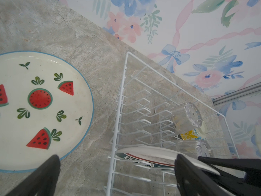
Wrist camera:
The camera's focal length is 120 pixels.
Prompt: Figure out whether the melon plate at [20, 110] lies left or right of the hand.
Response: left

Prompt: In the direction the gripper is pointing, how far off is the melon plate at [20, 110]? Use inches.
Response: 4.5 inches

